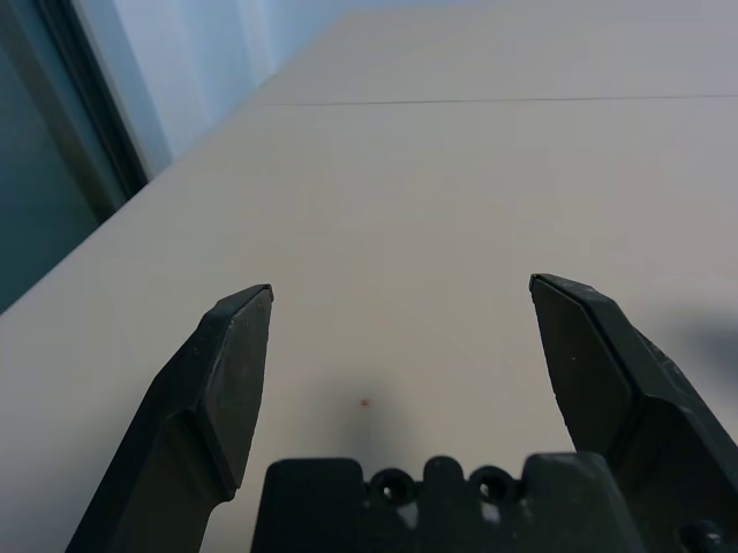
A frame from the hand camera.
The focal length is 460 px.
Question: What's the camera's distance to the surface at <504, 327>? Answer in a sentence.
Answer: The range from the camera to the surface at <504, 327> is 22.2 cm.

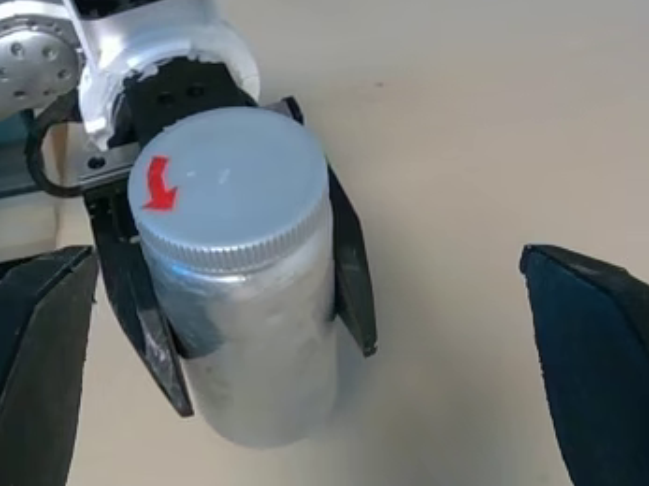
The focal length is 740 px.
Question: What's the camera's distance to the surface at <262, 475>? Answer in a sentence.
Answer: The range from the camera to the surface at <262, 475> is 32.9 cm.

